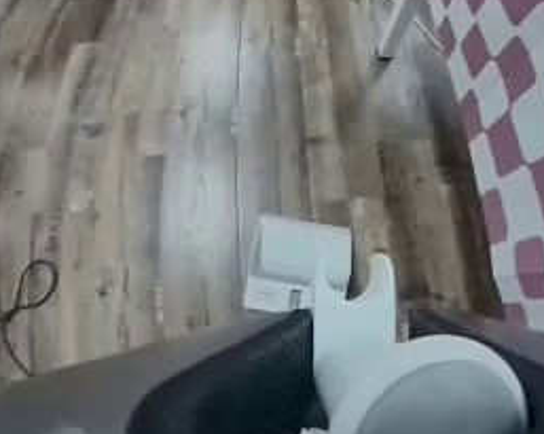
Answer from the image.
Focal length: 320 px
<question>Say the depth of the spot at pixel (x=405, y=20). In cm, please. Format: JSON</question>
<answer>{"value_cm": 78}</answer>
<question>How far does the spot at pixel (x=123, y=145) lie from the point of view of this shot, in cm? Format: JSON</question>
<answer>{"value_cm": 92}</answer>
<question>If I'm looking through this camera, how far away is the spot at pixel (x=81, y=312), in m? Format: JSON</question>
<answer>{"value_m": 0.83}</answer>
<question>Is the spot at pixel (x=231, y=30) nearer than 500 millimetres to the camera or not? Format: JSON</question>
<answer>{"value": false}</answer>
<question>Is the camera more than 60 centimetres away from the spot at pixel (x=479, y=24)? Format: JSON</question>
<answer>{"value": false}</answer>
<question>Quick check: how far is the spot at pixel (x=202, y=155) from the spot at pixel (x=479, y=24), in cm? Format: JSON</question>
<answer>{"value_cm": 75}</answer>
